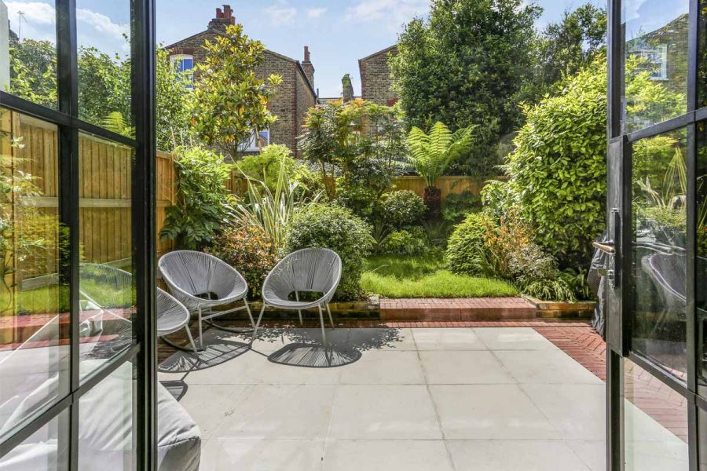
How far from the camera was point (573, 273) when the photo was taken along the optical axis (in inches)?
221

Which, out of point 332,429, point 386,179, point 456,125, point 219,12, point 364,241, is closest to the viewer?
point 332,429

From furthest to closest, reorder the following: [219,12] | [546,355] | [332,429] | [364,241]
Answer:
[219,12] > [364,241] > [546,355] > [332,429]

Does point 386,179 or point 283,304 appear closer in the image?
point 283,304

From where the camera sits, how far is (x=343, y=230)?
16.4ft

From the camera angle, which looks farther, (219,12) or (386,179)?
(219,12)

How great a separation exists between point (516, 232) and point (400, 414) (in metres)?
3.86

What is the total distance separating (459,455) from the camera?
2.27 metres

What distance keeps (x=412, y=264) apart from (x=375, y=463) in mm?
5064

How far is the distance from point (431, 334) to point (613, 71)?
11.3ft

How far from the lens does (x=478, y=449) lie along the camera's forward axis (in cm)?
233

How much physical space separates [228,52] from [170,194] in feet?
8.47

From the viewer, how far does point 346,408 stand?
284 centimetres

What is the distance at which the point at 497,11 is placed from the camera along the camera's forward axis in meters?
11.8

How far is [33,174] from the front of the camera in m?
0.85

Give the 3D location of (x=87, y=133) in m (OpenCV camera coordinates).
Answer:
(-0.60, -0.23, 1.03)

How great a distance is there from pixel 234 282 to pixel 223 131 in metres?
2.99

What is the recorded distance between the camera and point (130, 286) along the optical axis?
1238mm

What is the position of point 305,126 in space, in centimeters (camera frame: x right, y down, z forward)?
(-89, -201, 841)

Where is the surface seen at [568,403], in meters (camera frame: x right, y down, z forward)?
(1.35, 1.06, 2.87)

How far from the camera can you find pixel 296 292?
4.67 meters

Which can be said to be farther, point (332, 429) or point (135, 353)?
point (332, 429)

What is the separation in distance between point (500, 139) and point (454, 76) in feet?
6.59
